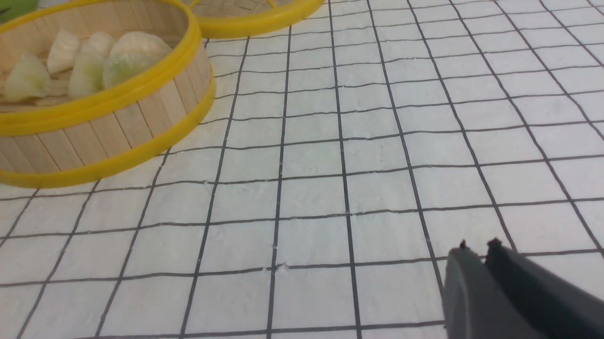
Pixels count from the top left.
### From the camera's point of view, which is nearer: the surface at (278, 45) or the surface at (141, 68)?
surface at (141, 68)

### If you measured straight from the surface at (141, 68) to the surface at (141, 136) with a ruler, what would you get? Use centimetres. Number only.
7.6

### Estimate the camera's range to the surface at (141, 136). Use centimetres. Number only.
34.5

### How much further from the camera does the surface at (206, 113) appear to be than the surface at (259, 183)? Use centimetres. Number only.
7.6

